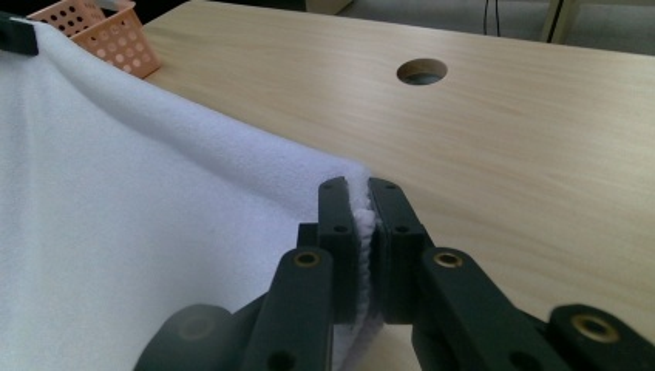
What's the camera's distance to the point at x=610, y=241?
189 mm.
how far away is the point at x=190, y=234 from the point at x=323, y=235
107 mm.
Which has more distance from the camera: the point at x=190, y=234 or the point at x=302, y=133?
The point at x=302, y=133.
